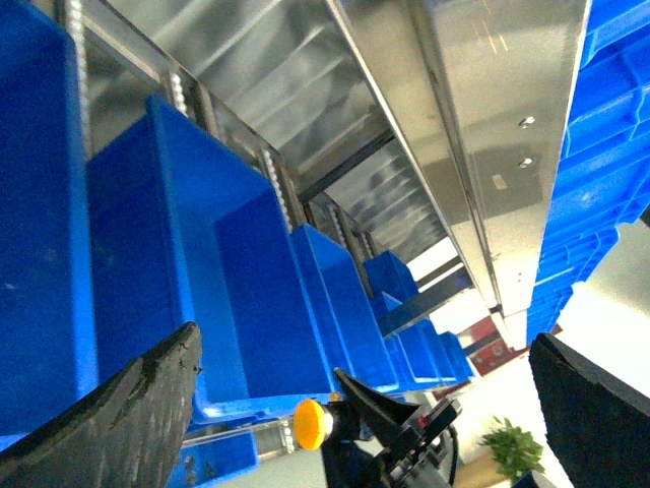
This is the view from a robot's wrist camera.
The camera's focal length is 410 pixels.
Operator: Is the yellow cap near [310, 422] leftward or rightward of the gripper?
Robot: left
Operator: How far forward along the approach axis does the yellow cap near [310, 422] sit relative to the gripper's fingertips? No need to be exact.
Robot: approximately 147 mm
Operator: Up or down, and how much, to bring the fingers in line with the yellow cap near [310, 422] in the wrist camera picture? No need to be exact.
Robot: 230 mm down
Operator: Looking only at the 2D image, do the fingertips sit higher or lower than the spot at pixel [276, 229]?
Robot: lower
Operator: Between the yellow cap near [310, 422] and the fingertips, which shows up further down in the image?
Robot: the yellow cap near [310, 422]
